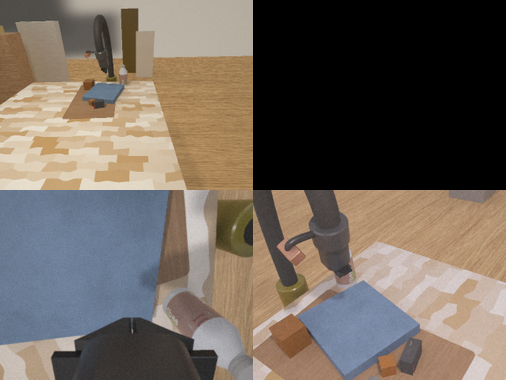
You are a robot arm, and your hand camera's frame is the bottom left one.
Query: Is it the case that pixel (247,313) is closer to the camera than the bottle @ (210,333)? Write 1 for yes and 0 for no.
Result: 0
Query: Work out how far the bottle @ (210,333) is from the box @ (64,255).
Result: Approx. 20.2cm.
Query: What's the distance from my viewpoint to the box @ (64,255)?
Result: Approx. 21.5cm.
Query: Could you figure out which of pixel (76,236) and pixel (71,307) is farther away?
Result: Pixel (71,307).
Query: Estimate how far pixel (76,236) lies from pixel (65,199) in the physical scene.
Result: Approx. 4.1cm.
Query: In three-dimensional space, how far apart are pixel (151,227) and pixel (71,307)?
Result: Approx. 15.1cm.
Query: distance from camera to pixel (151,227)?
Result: Approx. 22.6cm.
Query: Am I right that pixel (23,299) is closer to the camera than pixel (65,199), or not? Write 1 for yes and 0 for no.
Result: 0
